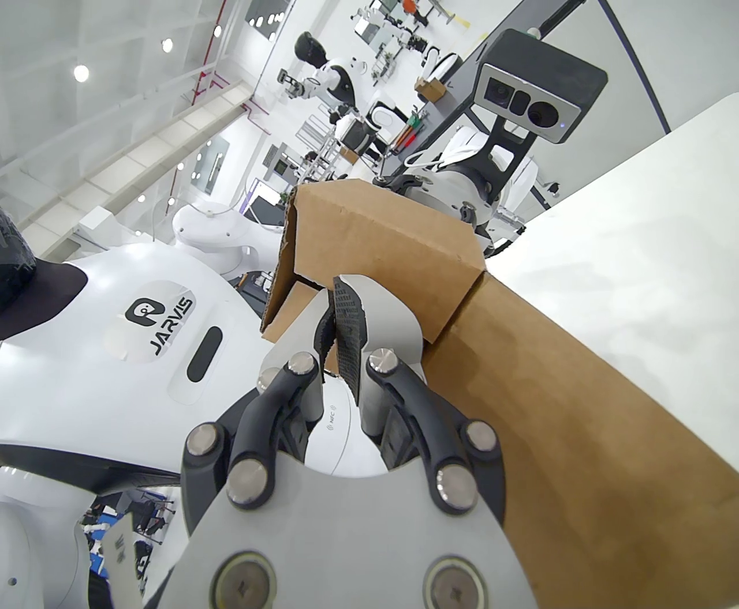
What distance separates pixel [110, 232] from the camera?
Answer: 382.5 cm
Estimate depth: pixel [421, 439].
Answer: 6.5 cm
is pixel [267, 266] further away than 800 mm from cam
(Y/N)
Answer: N
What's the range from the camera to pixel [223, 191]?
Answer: 619.3 cm
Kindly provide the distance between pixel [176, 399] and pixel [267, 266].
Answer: 30.6 cm
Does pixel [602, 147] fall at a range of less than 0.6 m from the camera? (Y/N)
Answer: N
